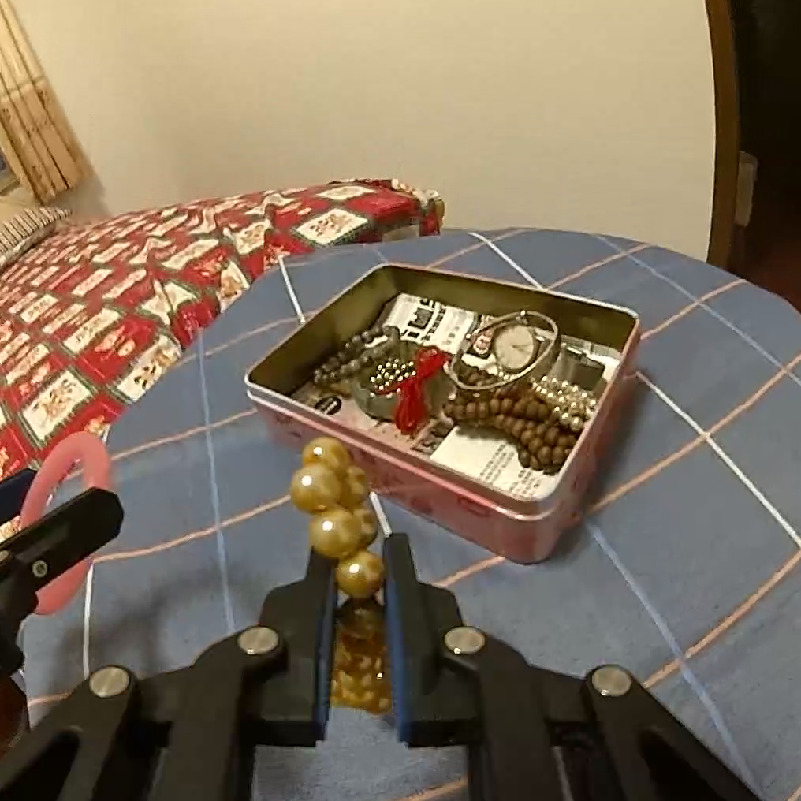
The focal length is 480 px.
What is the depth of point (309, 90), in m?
1.39
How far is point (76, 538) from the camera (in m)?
0.13
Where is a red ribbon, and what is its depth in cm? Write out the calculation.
Location: (412, 409)
Endpoints: (401, 430), (432, 347)
Size in the image = √((432 - 401)² + (430 - 347)²) = 89 px
Real size ≈ 5.2 cm
Depth = focal length · real size / size in the image = 480 · 5.2 / 89 = 28.0 cm
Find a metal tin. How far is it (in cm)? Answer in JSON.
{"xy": [522, 530], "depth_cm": 18.8}
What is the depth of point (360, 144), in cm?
147.1
